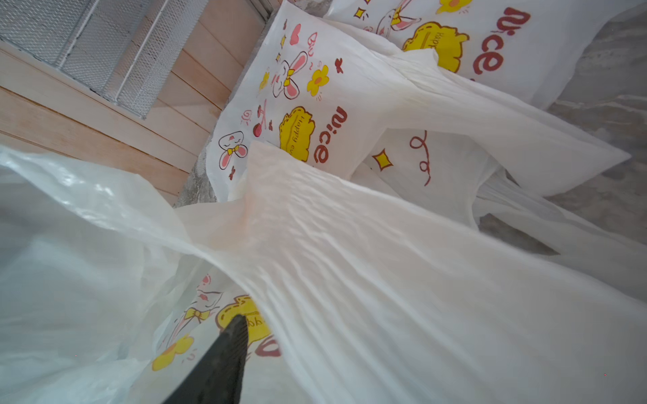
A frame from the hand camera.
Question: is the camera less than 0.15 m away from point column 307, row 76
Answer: No

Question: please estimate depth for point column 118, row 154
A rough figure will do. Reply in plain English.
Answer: Looks like 0.50 m.

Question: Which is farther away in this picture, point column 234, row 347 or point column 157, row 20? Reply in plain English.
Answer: Point column 157, row 20 sits farther back.

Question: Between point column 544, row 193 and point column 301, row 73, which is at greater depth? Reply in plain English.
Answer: Point column 301, row 73 is deeper.

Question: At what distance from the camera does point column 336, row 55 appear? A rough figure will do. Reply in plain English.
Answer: 0.27 m or so.

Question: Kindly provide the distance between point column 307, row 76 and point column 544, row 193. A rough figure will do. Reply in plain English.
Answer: Roughly 0.27 m.

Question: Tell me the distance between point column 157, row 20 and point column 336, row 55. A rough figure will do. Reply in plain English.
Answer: My estimate is 0.36 m.

